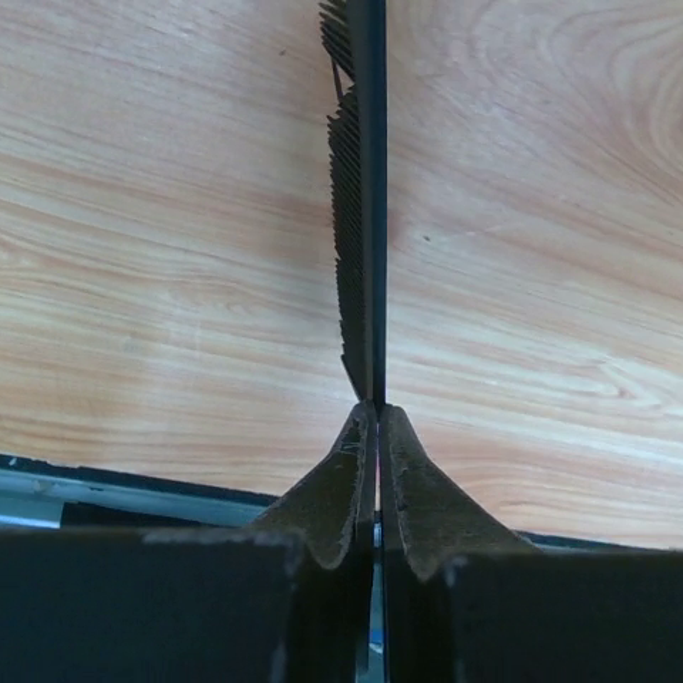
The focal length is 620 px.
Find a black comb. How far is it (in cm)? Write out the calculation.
Pixel: (362, 138)
Edge pixels: (333, 205), (386, 204)
Size in pixels = √((386 - 333)² + (205 - 204)²) = 53 px
Actual size ≈ 1.2 cm
Depth = focal length × actual size / size in pixels = 620 × 1.2 / 53 = 14.0 cm
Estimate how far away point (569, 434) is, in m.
0.206
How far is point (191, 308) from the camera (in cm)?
16.1
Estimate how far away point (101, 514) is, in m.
0.228
